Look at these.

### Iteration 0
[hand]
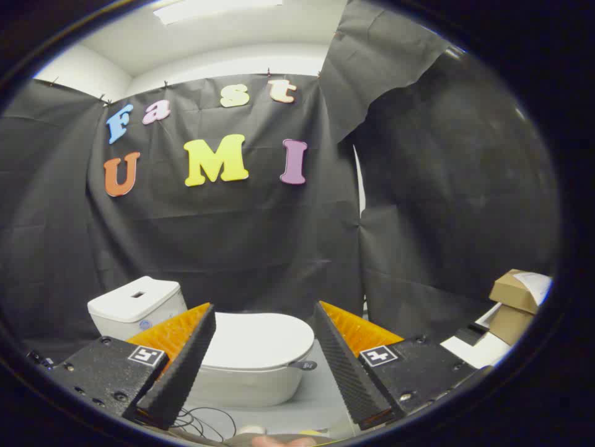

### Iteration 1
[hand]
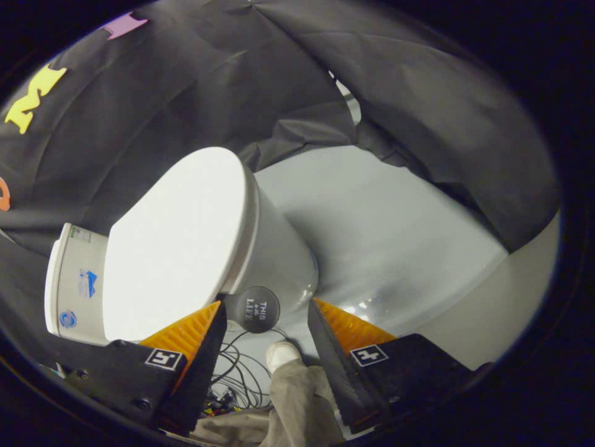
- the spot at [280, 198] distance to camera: 75.6 cm
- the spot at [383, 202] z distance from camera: 58.7 cm
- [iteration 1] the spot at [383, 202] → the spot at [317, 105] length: 56.2 cm
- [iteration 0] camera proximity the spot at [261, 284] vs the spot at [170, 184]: the spot at [170, 184]
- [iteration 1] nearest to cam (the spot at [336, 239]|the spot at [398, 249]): the spot at [398, 249]
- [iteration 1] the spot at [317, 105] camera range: 73.6 cm
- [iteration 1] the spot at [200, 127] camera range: 73.8 cm
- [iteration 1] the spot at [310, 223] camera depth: 64.5 cm
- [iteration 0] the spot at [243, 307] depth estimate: 122.3 cm
